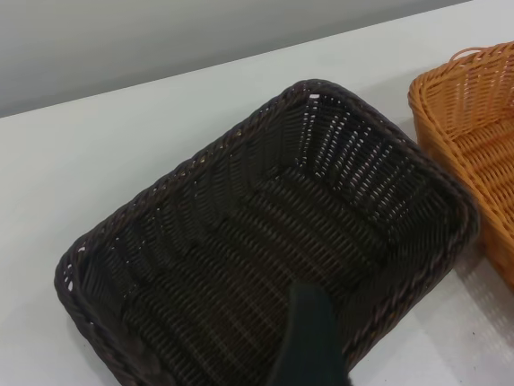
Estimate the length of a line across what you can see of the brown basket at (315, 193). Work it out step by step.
Real span ≈ 30.1 cm
Opposite edges: (116, 376), (419, 150)
Span in pixels = √((419 − 116)² + (376 − 150)²) = 378 px
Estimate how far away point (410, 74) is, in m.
0.671
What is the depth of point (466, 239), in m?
0.427
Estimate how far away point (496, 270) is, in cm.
52.6
